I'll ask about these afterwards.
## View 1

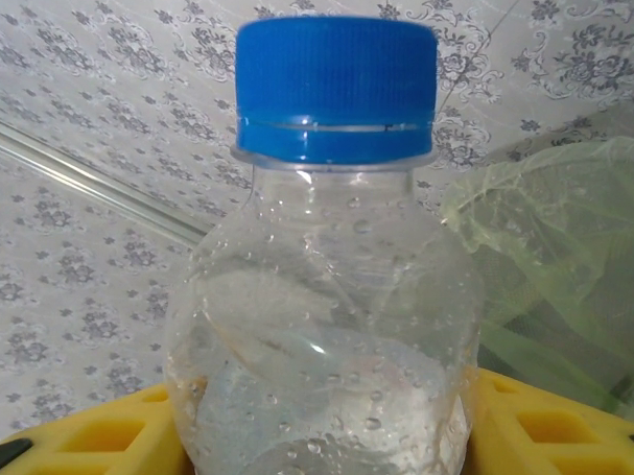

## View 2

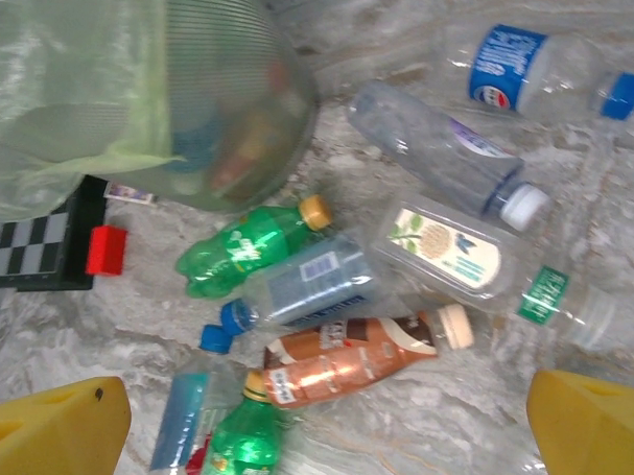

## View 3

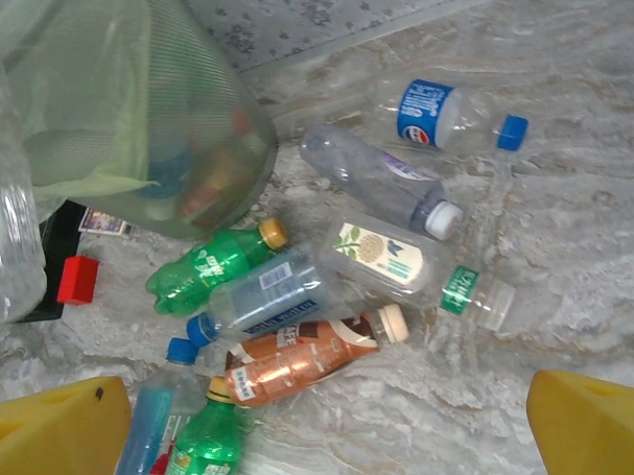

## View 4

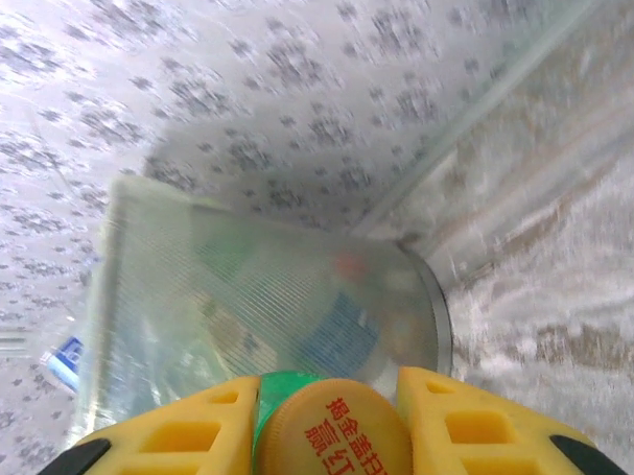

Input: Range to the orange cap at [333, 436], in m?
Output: Approx. 0.074 metres
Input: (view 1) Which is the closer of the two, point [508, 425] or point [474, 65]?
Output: Point [508, 425]
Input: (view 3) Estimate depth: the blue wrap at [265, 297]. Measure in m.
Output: Approx. 0.377 metres
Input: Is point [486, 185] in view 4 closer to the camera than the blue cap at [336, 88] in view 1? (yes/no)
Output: No
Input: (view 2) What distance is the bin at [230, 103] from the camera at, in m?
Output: Approx. 0.321 metres
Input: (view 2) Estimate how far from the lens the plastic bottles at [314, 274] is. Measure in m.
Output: Approx. 0.329 metres
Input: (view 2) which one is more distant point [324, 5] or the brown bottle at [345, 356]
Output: Point [324, 5]
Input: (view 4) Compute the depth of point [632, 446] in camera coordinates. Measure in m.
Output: Approx. 0.233 metres
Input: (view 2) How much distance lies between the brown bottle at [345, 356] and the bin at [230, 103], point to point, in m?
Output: Approx. 0.214 metres
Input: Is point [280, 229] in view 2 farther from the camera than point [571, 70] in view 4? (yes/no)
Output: Yes
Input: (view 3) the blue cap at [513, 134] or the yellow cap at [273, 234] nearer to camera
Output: The blue cap
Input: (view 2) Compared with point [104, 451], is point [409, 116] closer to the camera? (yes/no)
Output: No
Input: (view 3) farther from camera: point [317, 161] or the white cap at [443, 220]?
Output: Point [317, 161]
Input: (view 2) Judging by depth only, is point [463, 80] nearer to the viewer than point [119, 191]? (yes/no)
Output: Yes
